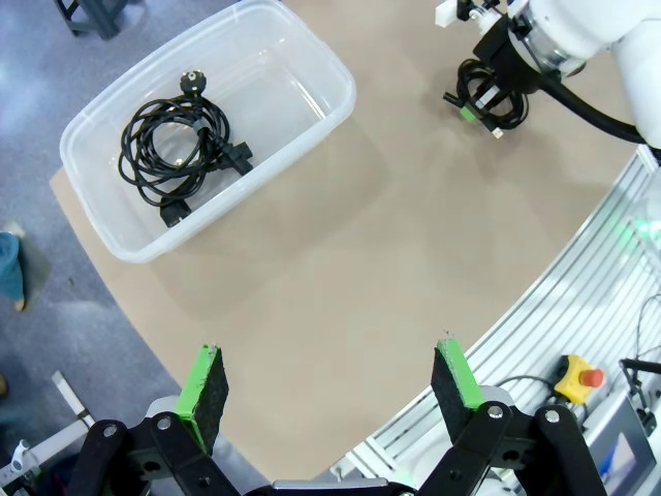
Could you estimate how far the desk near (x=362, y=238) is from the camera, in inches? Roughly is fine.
I'd estimate 19 inches.
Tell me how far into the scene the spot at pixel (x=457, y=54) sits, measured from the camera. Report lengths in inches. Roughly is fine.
21 inches from the camera.
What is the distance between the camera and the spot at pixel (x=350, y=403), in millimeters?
475 millimeters from the camera.
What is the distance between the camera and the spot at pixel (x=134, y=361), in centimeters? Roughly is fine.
Maybe 131 centimeters.
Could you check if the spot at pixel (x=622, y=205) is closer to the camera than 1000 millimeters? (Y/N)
Y
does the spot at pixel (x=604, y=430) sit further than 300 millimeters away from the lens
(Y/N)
Y
